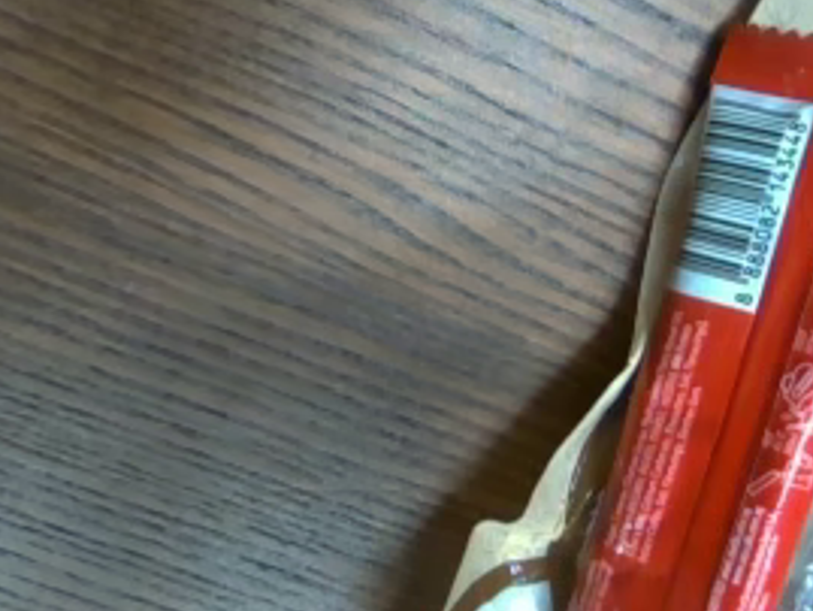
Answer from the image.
Prompt: If this photo were mirrored left to right, would the barcode end up on the right half? Answer in JSON.
Response: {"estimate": "no"}

Prompt: Sharing only one half of the picture, left or right, which half would mostly leave out the barcode? Answer in JSON.
Response: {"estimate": "left"}

